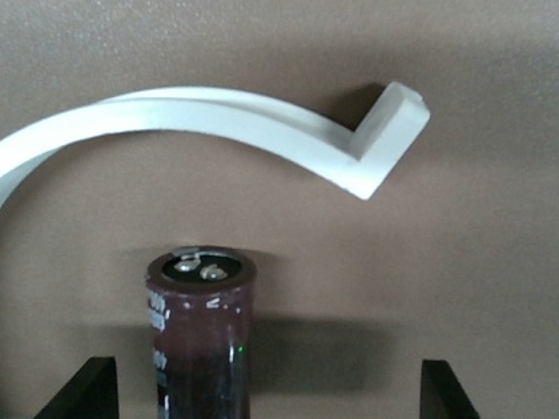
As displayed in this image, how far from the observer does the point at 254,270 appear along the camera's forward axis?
143 millimetres

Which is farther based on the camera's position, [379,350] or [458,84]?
[379,350]

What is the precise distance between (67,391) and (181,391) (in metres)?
0.028

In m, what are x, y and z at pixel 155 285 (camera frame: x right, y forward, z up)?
(-0.032, 0.133, -0.019)

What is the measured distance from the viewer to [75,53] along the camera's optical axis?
13.8 centimetres

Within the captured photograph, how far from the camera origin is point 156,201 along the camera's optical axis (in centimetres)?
15.0

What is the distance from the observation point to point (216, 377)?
13.7 centimetres

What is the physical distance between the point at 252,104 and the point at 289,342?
0.075 metres

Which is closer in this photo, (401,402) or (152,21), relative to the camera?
(152,21)

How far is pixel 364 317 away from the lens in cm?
15.8

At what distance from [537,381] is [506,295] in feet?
0.108

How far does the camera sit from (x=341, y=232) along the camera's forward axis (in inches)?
5.91

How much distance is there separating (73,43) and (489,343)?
14.9cm

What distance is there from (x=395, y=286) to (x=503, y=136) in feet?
0.175

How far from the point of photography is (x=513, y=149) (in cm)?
14.0

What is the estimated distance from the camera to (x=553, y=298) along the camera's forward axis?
0.503ft

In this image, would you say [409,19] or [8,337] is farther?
[8,337]

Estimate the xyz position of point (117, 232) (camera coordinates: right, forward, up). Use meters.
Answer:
(-0.047, 0.154, -0.007)

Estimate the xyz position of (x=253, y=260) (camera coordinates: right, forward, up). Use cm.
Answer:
(-0.8, 15.4, -1.5)

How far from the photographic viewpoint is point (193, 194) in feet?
0.489

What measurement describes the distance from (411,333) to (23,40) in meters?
0.139
